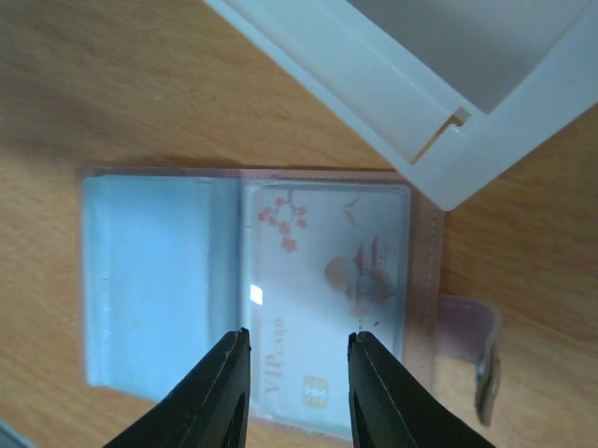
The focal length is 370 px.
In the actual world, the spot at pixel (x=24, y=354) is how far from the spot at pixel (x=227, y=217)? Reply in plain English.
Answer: Looks like 15 cm.
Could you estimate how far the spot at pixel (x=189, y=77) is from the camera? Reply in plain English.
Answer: Roughly 15 cm from the viewpoint.
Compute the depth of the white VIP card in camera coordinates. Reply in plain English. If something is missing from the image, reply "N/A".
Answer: Roughly 13 cm.
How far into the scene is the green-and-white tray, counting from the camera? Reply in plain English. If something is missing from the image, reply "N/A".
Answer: N/A
